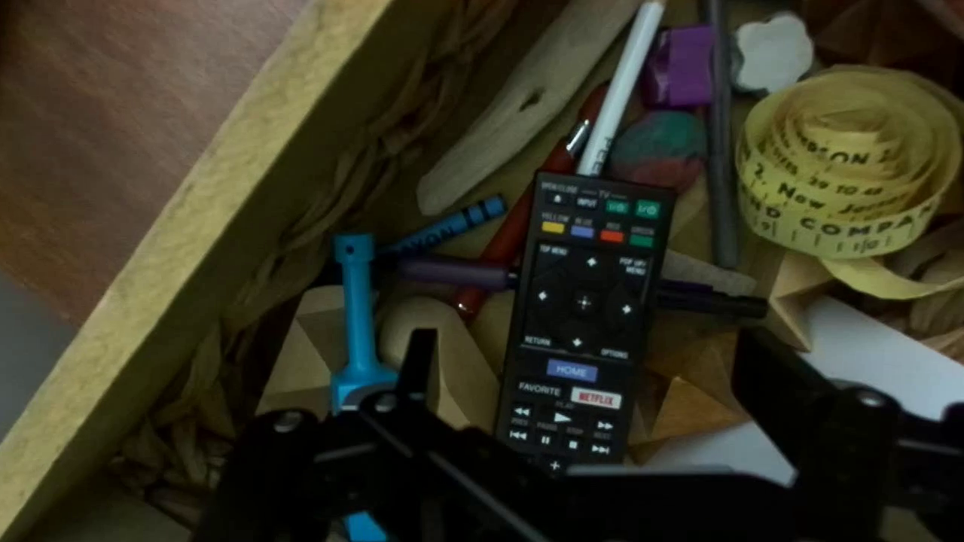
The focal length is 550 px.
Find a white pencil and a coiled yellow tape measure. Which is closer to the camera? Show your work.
White pencil: pixel (621, 86), depth: about 19.2 cm
Coiled yellow tape measure: pixel (840, 169), depth: about 16.8 cm
Compare the depths: 16.8 < 19.2
Closer to the camera: coiled yellow tape measure
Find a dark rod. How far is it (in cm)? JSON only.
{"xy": [720, 151], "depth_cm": 19.9}
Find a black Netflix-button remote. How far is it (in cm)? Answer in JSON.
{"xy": [584, 301], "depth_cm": 18.5}
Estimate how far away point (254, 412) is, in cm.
22.0
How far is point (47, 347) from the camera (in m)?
0.244
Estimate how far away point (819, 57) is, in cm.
19.3
